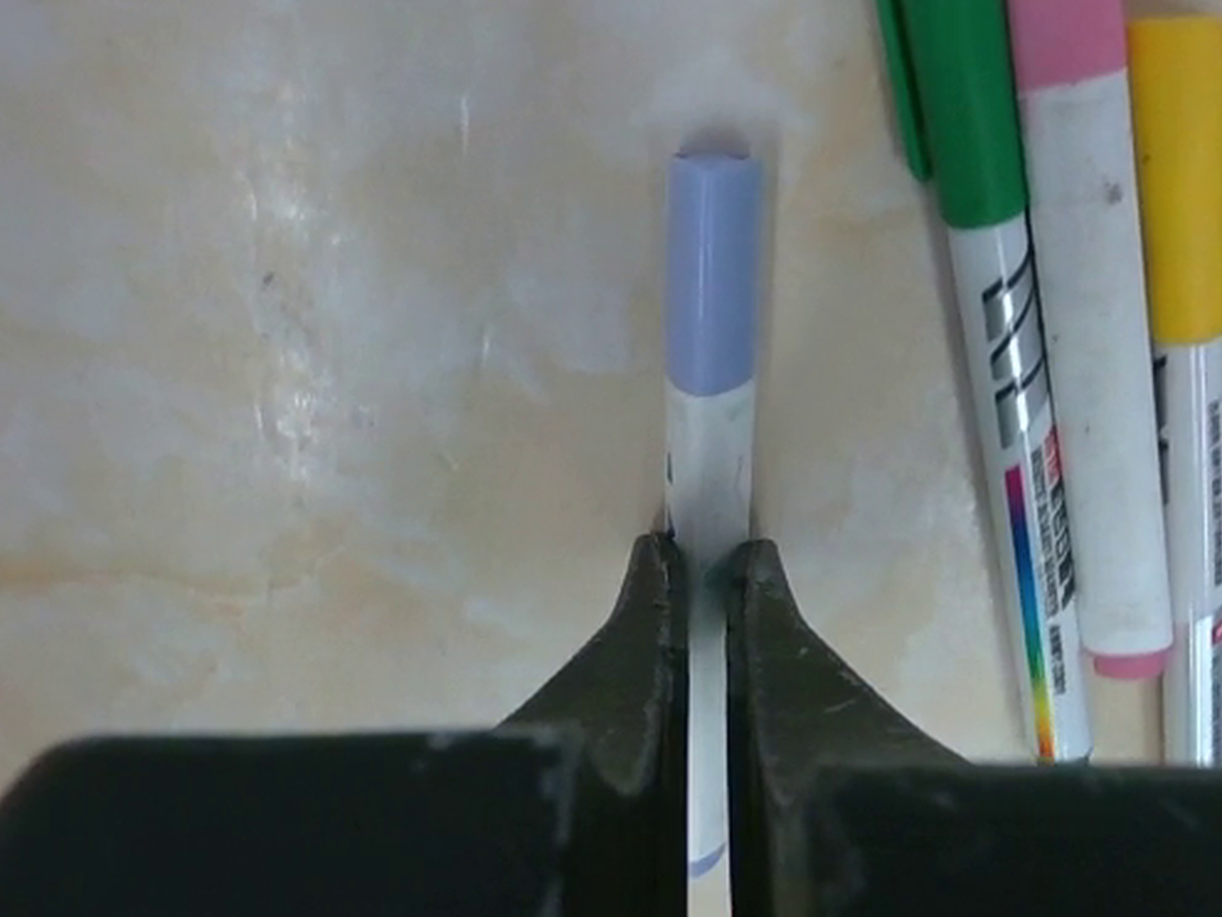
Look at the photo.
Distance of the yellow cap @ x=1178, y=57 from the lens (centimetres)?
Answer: I'd say 11.3 centimetres.
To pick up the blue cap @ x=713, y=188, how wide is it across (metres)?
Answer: That'd be about 0.012 metres.
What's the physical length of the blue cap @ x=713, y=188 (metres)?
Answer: My estimate is 0.032 metres.
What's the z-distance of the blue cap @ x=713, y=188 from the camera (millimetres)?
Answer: The blue cap @ x=713, y=188 sits about 122 millimetres away.
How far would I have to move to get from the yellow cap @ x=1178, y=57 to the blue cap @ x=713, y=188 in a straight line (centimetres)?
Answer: Around 5.8 centimetres.
